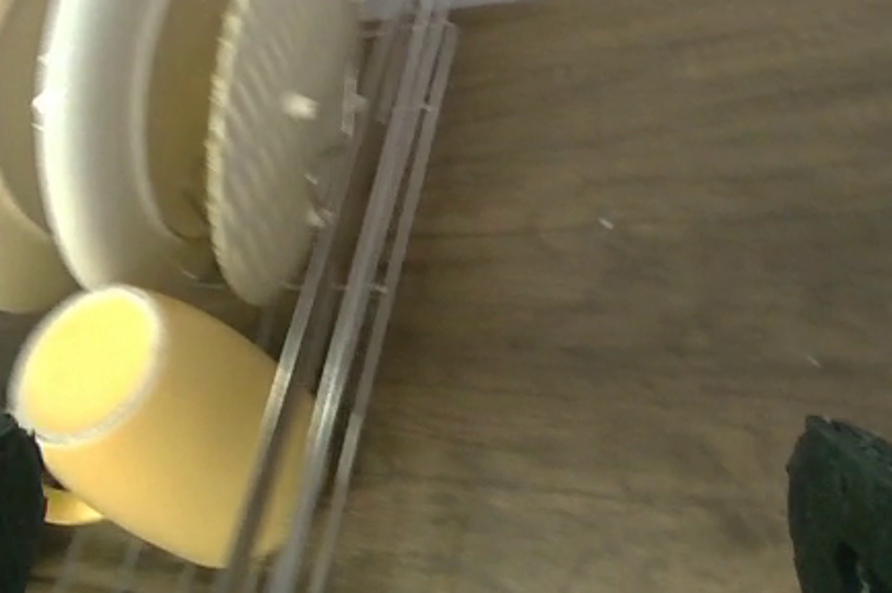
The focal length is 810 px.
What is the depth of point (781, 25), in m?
0.411
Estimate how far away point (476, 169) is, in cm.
42.2
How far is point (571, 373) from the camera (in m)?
0.339
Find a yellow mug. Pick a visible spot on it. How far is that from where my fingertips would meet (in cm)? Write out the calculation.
Where the fingertips would meet: at (415, 469), depth ≈ 9.5 cm
Yellow mug: at (139, 390), depth ≈ 24.5 cm
Forward = object depth - fingertip depth = 24.5 - 9.5 = 15.0 cm
Right of the fingertips ≈ -8.2 cm
Down from the fingertips ≈ 3.0 cm
Distance = sqrt(forward^2 + right^2 + down^2) = sqrt(15.0^2 + (-8.2)^2 + 3.0^2) = 17.4 cm
